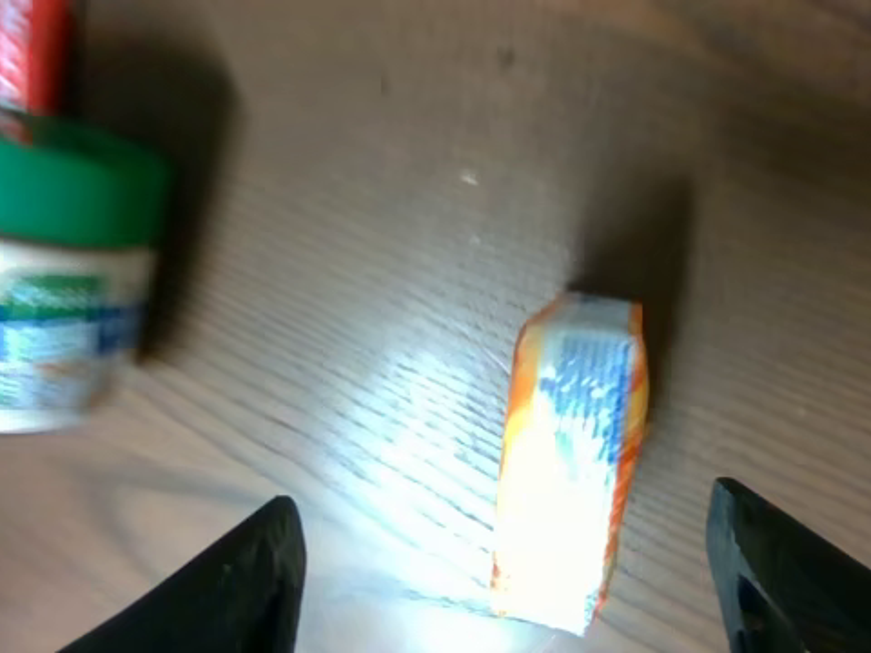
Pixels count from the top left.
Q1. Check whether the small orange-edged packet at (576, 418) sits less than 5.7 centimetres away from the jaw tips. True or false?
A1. true

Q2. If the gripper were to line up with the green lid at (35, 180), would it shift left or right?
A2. left

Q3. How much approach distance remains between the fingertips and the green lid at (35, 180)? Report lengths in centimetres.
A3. 7.5

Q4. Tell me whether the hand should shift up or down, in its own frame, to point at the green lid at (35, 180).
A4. up

